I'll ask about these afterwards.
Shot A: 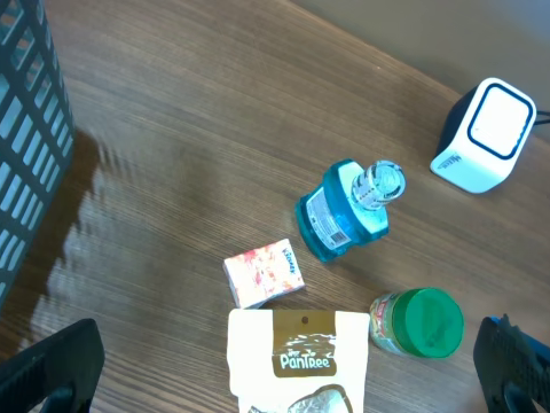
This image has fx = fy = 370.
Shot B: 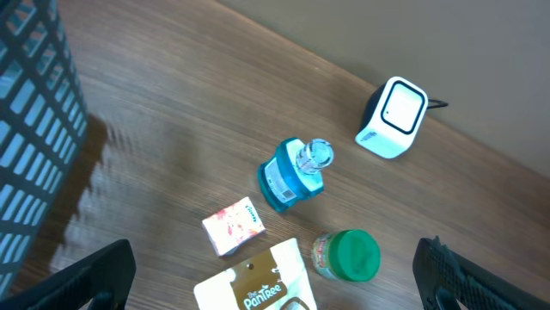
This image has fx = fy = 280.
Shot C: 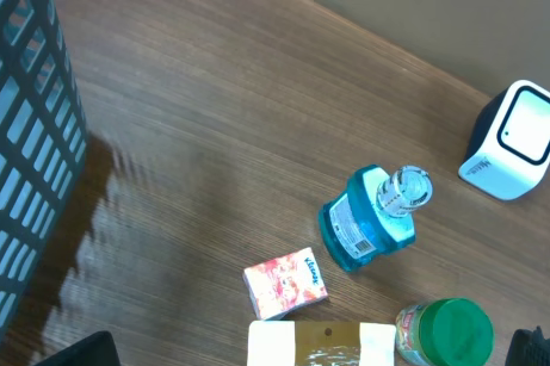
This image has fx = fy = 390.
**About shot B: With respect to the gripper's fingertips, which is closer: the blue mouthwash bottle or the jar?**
the blue mouthwash bottle

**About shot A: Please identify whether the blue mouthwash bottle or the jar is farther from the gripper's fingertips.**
the jar

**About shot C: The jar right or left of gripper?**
right

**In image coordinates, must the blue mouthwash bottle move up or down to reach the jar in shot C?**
down

